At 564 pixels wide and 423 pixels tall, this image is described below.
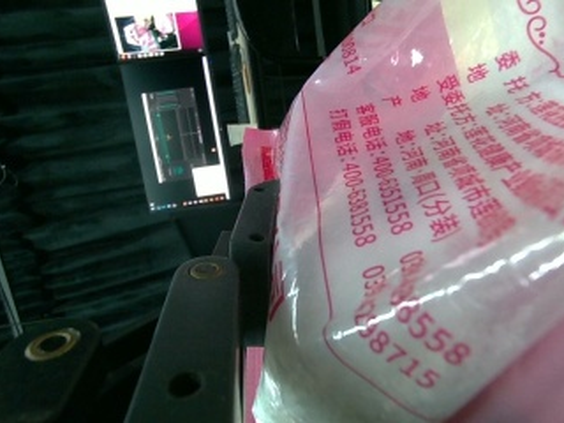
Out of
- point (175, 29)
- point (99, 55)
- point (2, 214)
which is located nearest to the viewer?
point (175, 29)

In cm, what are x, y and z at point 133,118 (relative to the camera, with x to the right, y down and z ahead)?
(-81.7, -51.1, 216.1)

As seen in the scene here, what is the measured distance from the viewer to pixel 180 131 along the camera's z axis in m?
2.158

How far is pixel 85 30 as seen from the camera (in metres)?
2.301

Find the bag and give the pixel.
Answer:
[478,212]

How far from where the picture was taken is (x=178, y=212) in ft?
7.409

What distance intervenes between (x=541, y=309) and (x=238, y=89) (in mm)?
1969

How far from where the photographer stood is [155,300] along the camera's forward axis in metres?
2.641

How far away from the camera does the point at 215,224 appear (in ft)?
7.464

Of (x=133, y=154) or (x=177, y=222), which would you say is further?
(x=133, y=154)

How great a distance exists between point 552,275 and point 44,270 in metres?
3.002

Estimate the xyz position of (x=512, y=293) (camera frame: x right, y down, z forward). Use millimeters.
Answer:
(39, 14, 63)

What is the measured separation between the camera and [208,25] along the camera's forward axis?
2066mm

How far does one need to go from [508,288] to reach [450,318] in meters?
0.011

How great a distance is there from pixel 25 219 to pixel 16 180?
0.812 ft

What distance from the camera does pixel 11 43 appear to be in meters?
2.307

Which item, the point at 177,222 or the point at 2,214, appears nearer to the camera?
the point at 177,222

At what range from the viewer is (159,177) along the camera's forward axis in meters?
2.214
